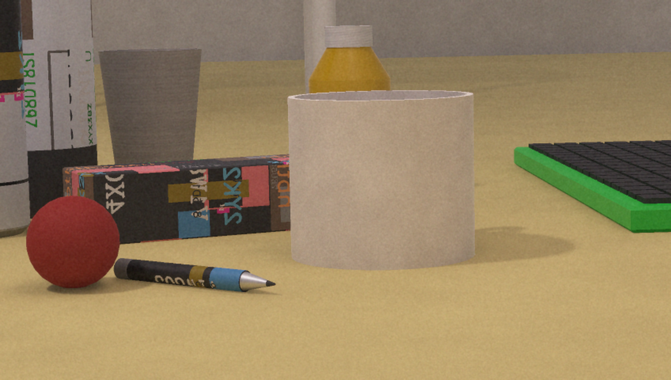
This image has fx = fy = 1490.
distance from the ball near x=73, y=241 to point x=417, y=84 is roughly 185.9 cm
In this image, the depth of the pen near x=189, y=275 is roughly 63.6 cm.
The distance from the camera to the mug near x=381, y=179 is 66.8 cm.
Measured from the camera, the cup near x=151, y=103 is 96.4 cm away.
The scene depth at the ball near x=73, y=241 is 62.2 cm.
Depth-wise, of point x=522, y=112 and point x=419, y=187, the nearer is point x=419, y=187.
